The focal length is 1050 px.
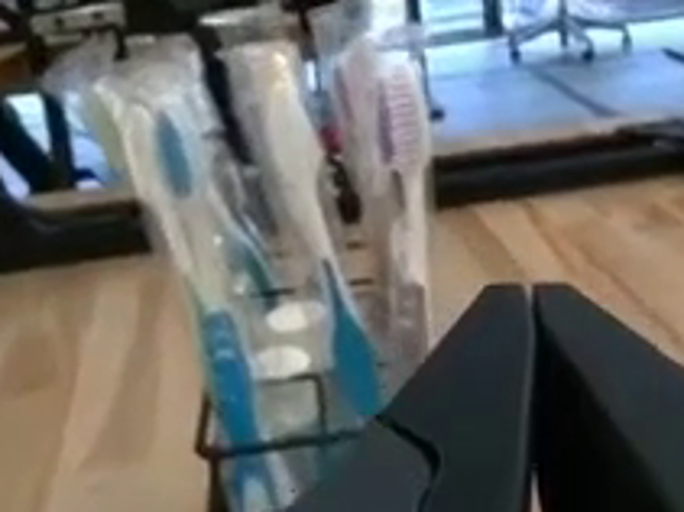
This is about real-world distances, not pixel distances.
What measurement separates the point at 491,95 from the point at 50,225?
3.42 m

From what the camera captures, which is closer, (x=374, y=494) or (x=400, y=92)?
(x=374, y=494)

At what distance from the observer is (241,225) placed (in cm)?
32.5

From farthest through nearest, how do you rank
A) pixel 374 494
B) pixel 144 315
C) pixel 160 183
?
1. pixel 144 315
2. pixel 160 183
3. pixel 374 494

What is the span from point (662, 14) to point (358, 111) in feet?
14.88

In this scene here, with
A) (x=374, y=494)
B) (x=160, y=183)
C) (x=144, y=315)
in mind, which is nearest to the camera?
(x=374, y=494)

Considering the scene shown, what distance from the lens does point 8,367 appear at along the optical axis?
60.7 cm

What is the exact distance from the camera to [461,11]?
4435mm

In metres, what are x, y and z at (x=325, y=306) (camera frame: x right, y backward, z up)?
(-0.004, -0.322, -0.014)

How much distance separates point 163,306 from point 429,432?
23.63 inches

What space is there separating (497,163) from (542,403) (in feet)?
2.39

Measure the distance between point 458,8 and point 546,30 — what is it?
439mm

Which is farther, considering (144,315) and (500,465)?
(144,315)

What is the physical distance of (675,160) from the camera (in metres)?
0.78

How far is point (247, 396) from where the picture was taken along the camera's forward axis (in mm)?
324

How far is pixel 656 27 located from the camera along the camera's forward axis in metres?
4.52

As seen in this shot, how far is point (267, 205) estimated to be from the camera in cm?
31.9

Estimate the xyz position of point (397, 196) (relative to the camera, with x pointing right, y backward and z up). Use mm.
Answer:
(16, -307, 18)

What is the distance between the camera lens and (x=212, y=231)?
0.32 m

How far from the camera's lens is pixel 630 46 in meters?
4.51

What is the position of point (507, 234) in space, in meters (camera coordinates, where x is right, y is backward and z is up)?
(0.112, -0.709, 0.015)
